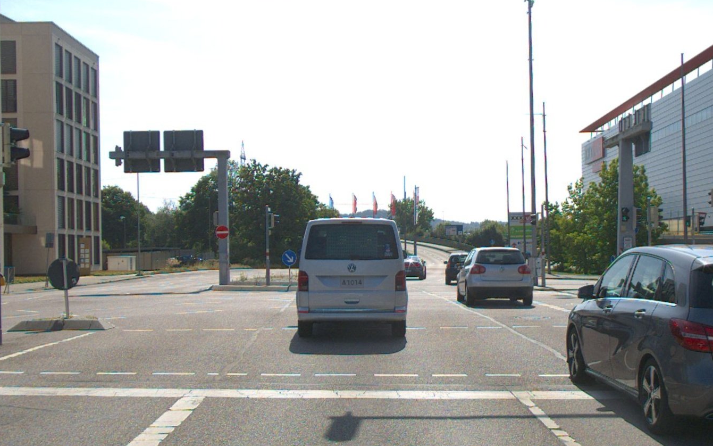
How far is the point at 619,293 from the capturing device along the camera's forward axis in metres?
8.75

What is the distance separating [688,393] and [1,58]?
73.8 metres

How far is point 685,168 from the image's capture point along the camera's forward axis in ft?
151

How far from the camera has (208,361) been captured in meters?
11.6

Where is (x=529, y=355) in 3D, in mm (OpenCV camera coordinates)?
(2436, 1781, 11978)

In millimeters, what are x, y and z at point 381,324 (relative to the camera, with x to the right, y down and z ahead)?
(394, 1534, 13527)

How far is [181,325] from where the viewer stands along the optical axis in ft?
56.2

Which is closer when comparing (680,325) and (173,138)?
(680,325)

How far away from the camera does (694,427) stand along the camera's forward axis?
6.48 m

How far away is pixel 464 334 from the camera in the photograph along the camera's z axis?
48.6 feet

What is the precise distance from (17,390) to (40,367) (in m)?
1.80

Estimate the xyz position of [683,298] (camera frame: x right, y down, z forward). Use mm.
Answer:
(2485, 546, 6438)

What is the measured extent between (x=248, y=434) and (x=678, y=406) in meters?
3.49

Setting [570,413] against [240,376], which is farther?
[240,376]

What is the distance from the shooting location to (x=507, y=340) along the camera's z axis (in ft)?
45.4

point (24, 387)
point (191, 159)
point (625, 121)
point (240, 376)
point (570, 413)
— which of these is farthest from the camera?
point (191, 159)

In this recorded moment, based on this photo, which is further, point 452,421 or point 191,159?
point 191,159

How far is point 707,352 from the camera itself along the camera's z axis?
244 inches

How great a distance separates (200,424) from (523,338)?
805 centimetres

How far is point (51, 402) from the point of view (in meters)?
8.37

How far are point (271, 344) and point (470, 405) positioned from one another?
5.62 meters

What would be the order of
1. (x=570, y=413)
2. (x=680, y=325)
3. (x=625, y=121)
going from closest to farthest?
(x=680, y=325) → (x=570, y=413) → (x=625, y=121)

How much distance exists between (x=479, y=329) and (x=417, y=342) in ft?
7.76
